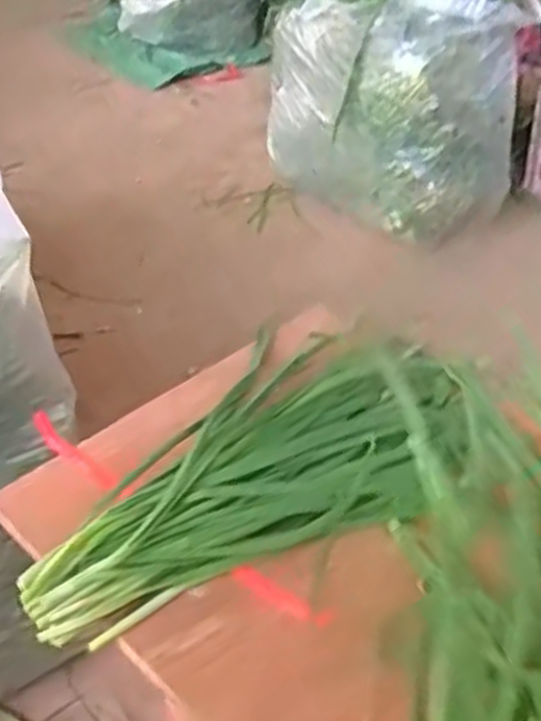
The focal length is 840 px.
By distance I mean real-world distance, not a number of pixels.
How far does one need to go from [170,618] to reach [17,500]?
0.179 m

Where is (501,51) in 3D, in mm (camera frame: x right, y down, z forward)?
(421, -565, 1574)

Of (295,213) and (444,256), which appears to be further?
(295,213)

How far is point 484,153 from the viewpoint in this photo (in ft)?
5.505

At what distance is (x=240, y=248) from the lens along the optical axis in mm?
1898

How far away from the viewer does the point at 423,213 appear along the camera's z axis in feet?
5.588

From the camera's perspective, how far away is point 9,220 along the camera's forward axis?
0.838 metres

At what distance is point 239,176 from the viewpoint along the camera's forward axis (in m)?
2.010

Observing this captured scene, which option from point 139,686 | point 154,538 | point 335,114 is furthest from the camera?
point 335,114

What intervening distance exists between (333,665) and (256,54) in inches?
99.52

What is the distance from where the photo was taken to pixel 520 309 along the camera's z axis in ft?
4.798

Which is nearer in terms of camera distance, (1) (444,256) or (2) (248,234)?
(1) (444,256)

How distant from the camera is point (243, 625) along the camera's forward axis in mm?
563

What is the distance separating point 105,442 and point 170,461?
102 mm

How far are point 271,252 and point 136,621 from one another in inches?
55.17

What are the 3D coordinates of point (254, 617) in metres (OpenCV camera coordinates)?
(-0.011, 0.174, 0.568)

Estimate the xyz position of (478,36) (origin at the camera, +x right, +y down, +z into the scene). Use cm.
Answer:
(37.6, -58.7, 155.7)

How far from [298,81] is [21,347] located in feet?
3.966

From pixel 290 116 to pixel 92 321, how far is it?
27.16 inches

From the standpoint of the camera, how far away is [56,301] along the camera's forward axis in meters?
1.610

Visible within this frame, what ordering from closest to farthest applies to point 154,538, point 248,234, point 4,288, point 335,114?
point 154,538, point 4,288, point 335,114, point 248,234

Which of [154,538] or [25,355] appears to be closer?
[154,538]

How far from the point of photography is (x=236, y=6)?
8.883ft
